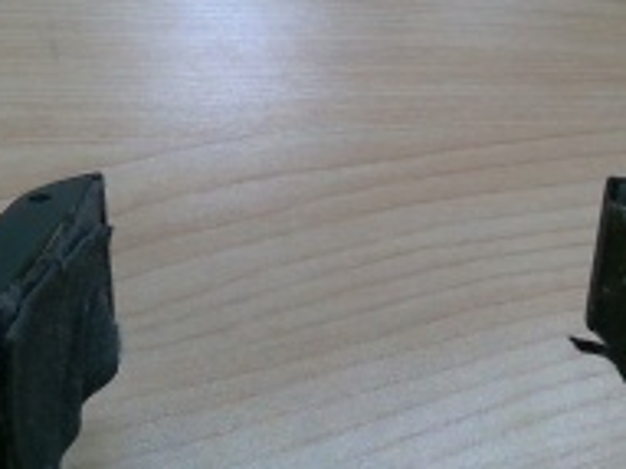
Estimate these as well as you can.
What's nearer the camera in this picture, pixel column 371, row 204 or pixel column 512, row 67?
(1) pixel column 371, row 204
(2) pixel column 512, row 67
1
Is the separation between pixel column 83, row 152 and the camera under 23 cm?
(1) Yes
(2) No
1
What is the true 3D distance from pixel column 421, row 464 to pixel column 512, row 67?
(1) 13.7 cm
(2) 8.6 cm
1
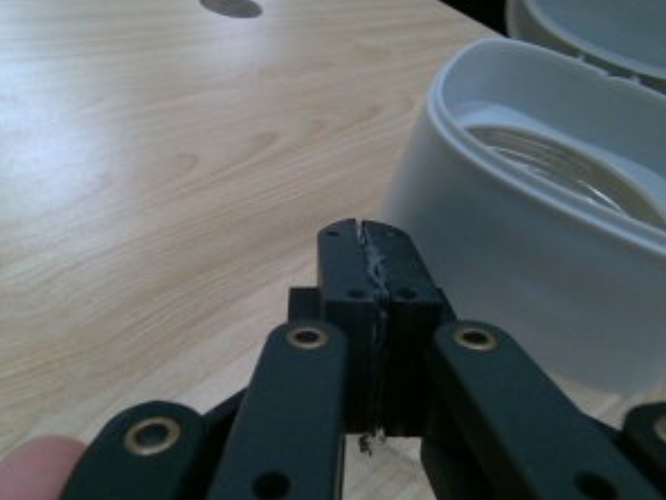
What's nearer the camera in this picture, pixel column 410, row 48 or pixel column 410, row 307?
(1) pixel column 410, row 307
(2) pixel column 410, row 48
1
Is the separation between pixel column 187, row 424 and the camera under 10 cm?
(1) Yes
(2) No
1
What is the true 3D distance from pixel column 325, row 84 to pixel column 410, row 307?
(1) 4.6 cm
(2) 8.3 cm
(3) 26.8 cm
(4) 14.9 cm
3
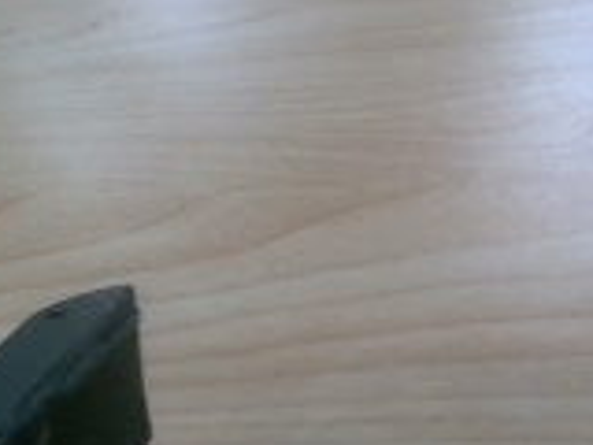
What's nearer the camera in this picture, pixel column 213, row 432 or pixel column 220, row 42?
(1) pixel column 220, row 42
(2) pixel column 213, row 432
2
Is the separation between pixel column 283, row 68 and the camera under 60 cm?
(1) Yes
(2) No
1
What is the true 3D distance from pixel column 405, row 153 to pixel column 213, row 432?
(1) 9.0 cm
(2) 2.7 cm
(3) 4.9 cm
(4) 16.7 cm
1
